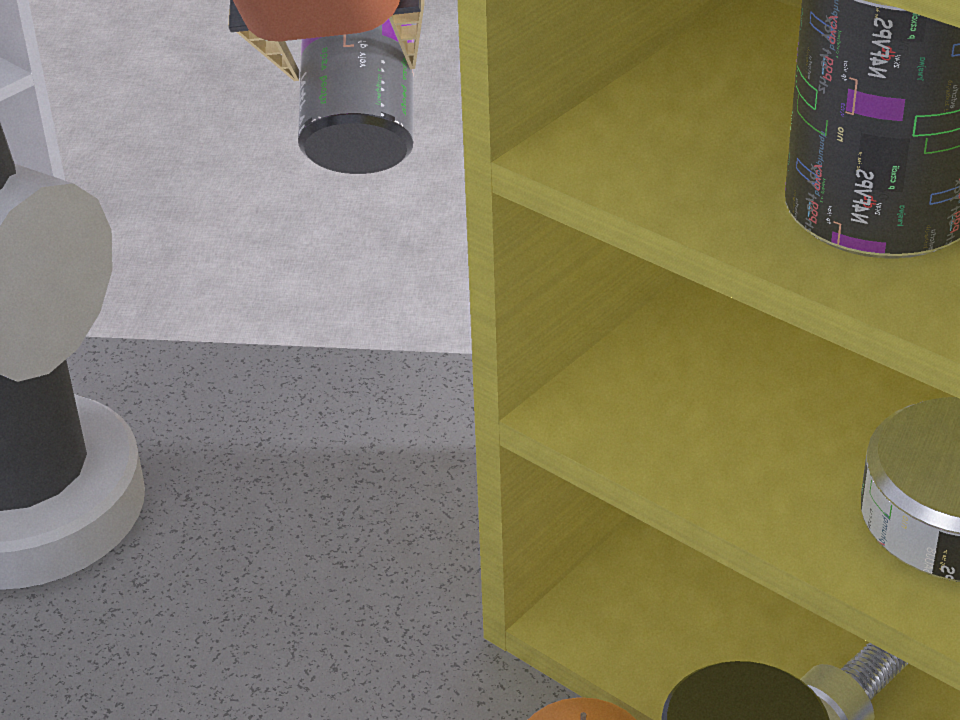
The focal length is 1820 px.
Range to the bolt at pixel (854, 683)? Tell me briefly.
Somewhere near 32.9 inches.
Which one's nearer, the spot at pixel (729, 375) or the can at pixel (356, 101)? Tell me briefly.
The spot at pixel (729, 375), I think.
Let me know the depth of the spot at pixel (336, 154). Tell me briefly.
Looks like 46.2 inches.
which of the spot at pixel (224, 262) and the spot at pixel (501, 528) does the camera see from farther away
Tell me briefly.
The spot at pixel (224, 262), I'd say.
Between the can at pixel (356, 101) and the bolt at pixel (854, 683), what's the distance? Tell me briefly.
It's about 19.7 inches.
whats closer to the camera the spot at pixel (206, 392) or the spot at pixel (596, 234)
Tell me briefly.
Should be the spot at pixel (596, 234).
Report the depth value at the spot at pixel (738, 196). Tell me briefly.
Depth: 28.3 inches.
Between the spot at pixel (596, 234) and the spot at pixel (206, 392), what's the distance? Tell me briefly.
Roughly 17.1 inches.
